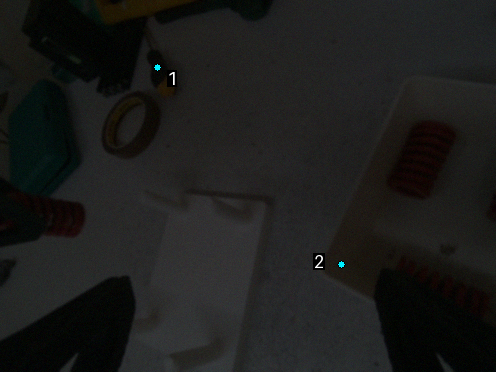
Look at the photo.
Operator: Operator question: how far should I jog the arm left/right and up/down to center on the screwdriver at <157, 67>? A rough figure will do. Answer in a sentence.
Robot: Relative to where the gripper currently aims, the screwdriver at <157, 67> lies 13cm to the left and 3cm up.
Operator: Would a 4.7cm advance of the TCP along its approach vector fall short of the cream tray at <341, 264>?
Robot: yes
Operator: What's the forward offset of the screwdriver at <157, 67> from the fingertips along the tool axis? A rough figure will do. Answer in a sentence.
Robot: The approach depth from the fingertips to the screwdriver at <157, 67> is about 38cm.
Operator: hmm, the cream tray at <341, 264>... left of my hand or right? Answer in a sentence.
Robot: To bring the tool in line with the cream tray at <341, 264>, nudge it right.
